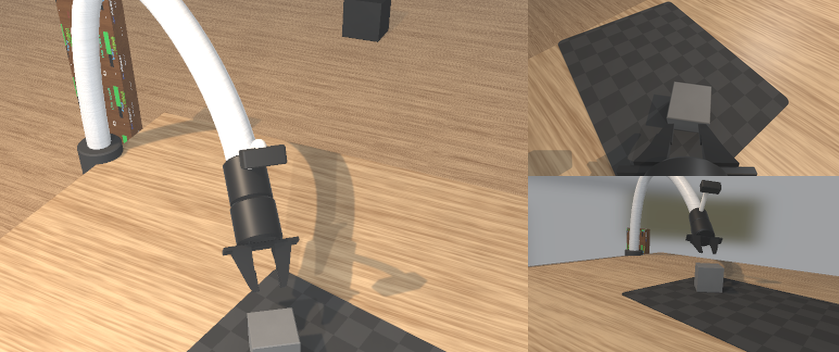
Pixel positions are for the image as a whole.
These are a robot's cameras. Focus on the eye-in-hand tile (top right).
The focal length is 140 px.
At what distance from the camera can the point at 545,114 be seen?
24.8 cm

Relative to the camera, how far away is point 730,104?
0.268m

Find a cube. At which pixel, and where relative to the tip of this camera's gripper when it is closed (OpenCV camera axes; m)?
(689, 106), offset (0.006, -0.016, 0.037)

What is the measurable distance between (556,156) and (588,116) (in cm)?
7.1

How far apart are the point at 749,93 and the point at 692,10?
304 millimetres

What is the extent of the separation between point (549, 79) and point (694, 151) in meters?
0.322

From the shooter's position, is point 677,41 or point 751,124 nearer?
point 751,124

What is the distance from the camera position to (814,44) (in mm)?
366

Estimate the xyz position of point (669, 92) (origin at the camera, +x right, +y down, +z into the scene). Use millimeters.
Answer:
(-27, 9, 276)

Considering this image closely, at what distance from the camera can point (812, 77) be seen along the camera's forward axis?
12.20 inches

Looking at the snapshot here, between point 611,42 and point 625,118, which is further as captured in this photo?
point 611,42

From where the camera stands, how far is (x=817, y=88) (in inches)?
11.66

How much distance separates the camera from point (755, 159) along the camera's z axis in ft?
0.734

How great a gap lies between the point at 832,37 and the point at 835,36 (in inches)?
0.50

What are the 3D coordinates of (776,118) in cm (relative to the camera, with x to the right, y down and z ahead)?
(17.3, 5.7, 25.9)

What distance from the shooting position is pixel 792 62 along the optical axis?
0.330 meters

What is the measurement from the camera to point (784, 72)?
315 mm

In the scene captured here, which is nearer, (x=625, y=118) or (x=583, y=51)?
(x=625, y=118)
